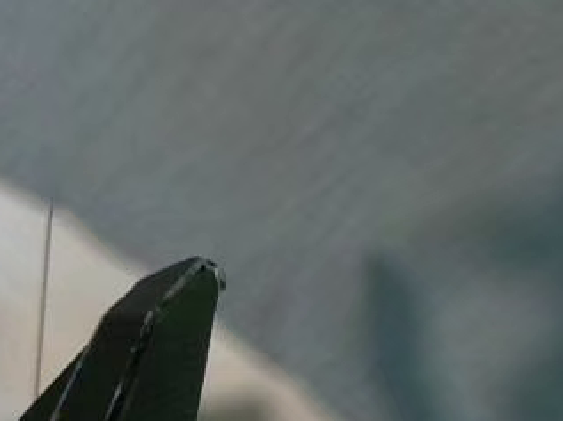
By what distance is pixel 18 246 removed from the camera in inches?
33.08

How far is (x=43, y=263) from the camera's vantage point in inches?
32.67

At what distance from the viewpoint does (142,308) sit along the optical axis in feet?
0.30

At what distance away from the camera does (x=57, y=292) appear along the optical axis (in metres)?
0.82

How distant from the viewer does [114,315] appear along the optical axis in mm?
91

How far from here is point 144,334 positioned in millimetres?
87
